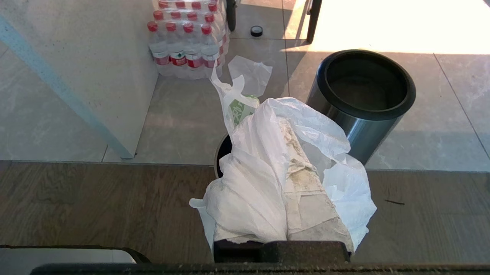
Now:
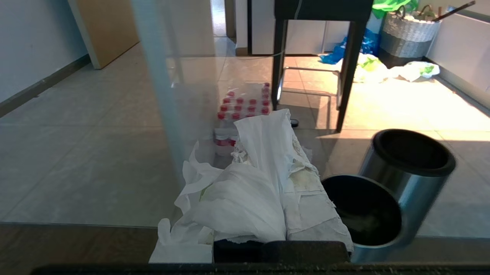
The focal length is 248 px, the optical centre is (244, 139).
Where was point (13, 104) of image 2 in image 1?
out of view
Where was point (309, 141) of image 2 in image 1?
[272, 56]
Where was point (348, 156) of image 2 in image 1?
[313, 75]
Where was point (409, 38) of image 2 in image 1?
out of view
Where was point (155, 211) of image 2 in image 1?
[87, 144]
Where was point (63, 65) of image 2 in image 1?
out of view
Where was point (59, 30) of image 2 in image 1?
out of view
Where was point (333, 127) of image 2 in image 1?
[303, 37]
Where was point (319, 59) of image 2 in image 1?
out of view
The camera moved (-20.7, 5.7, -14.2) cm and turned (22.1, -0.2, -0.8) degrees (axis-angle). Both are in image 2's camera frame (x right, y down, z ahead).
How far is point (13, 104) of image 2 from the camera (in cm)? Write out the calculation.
Same point in image 1: out of view, so can't triangulate
Depth ≈ 155.9 cm
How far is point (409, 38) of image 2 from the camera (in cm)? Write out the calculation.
Same point in image 1: out of view, so can't triangulate
Depth ≈ 180.1 cm
